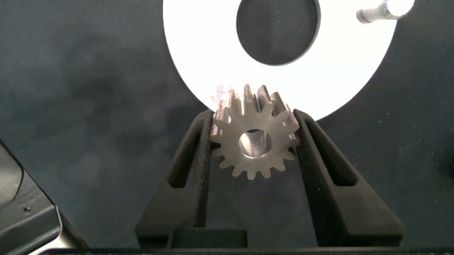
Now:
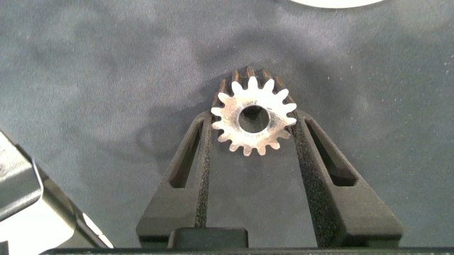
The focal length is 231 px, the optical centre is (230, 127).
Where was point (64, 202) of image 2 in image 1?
[77, 237]
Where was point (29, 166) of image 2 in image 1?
[52, 207]
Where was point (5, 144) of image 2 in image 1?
[34, 190]
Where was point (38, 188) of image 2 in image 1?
[58, 225]
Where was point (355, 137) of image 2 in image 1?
[296, 205]
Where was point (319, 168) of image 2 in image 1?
on the gripper
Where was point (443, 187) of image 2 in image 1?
hidden
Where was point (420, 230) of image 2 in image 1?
out of view
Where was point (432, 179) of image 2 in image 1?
hidden
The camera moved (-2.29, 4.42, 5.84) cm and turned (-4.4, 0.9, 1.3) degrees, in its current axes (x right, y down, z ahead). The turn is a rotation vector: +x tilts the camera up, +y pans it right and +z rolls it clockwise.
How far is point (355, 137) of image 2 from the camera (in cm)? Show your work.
Same point in image 1: (296, 205)
Lens distortion: small
Corrected for the turn = (296, 205) rotated by (4.4, -0.9, -1.3) degrees = (292, 184)
Shift in x = 292 - 355 = -63 px
Pixels from centre = 292 - 230 = 62 px
Depth = (focal length · move right - pixels from centre · move ahead) / shift = (231 · (-2.29) - 62 · 5.84) / (-63) = (-528.99 - 362.08) / (-63) = -891.07 / (-63) = 14.1 cm
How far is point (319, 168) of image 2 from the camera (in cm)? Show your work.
Same point in image 1: it moves with the camera, so can't triangulate
Estimated depth ≈ 8.2 cm
